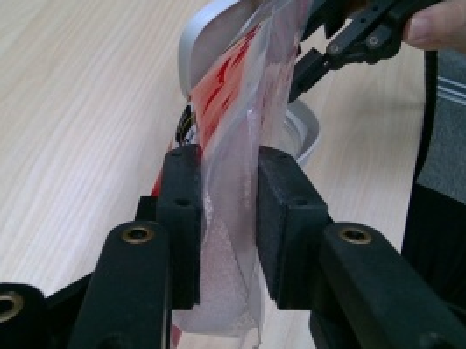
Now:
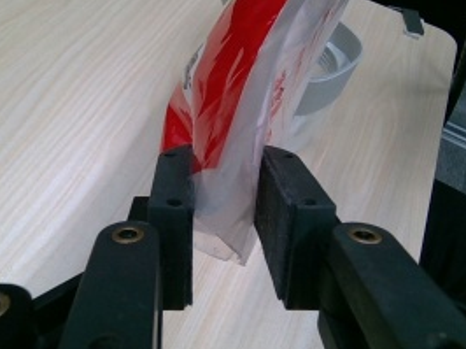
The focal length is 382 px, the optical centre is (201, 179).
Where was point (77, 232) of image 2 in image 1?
hidden
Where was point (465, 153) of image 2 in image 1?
out of view
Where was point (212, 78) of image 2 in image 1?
moved
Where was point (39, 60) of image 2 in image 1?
[33, 141]
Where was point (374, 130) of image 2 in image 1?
[349, 166]
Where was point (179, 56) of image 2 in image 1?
[160, 116]
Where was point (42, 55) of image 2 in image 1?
[35, 135]
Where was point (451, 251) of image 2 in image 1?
[433, 263]
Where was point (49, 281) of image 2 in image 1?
out of view
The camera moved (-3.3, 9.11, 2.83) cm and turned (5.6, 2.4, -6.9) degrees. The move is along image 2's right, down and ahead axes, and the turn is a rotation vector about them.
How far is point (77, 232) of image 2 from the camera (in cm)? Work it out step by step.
In image 1: hidden, so can't triangulate
Depth: about 28.1 cm
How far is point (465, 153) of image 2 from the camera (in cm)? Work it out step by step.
In image 1: out of view, so can't triangulate
Depth: about 122.1 cm
